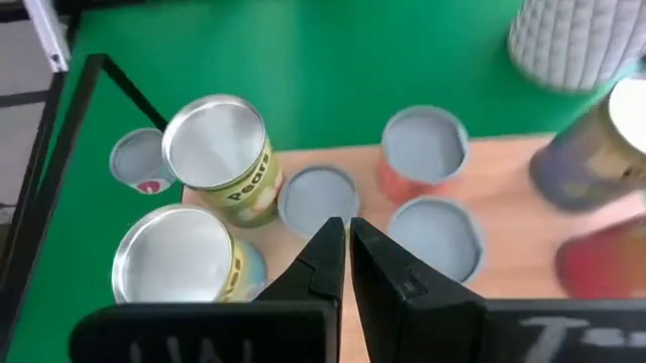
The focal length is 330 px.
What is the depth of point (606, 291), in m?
0.20
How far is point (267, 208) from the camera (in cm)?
26.1
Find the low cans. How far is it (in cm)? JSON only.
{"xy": [318, 197], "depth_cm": 26.2}
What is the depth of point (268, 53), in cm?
42.2
